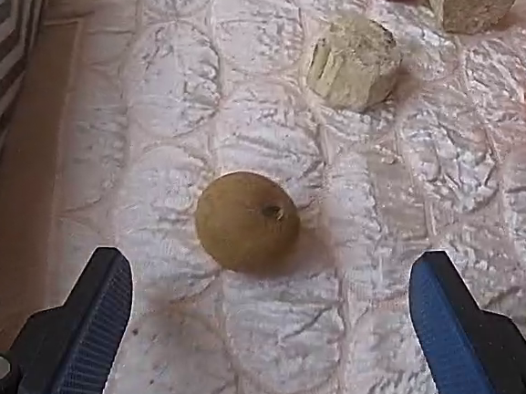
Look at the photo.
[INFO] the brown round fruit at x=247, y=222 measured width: 2.4 cm
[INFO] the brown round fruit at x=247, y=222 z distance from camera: 12.7 cm
